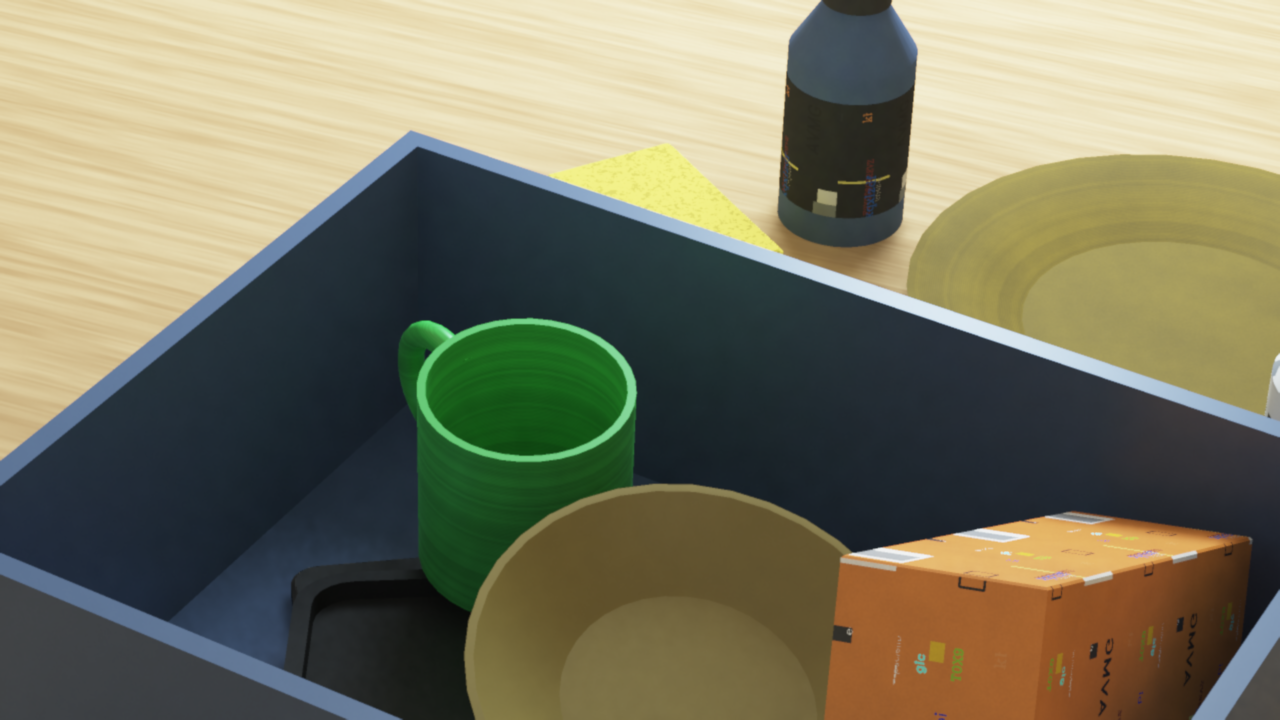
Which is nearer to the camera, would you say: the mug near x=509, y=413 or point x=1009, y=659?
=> point x=1009, y=659
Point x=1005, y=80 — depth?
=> 1.62 m
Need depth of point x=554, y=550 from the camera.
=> 1.16 m
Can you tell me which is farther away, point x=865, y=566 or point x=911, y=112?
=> point x=911, y=112
